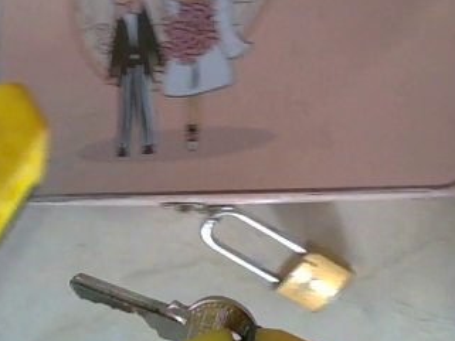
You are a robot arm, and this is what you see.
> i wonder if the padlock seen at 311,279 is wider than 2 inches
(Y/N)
N
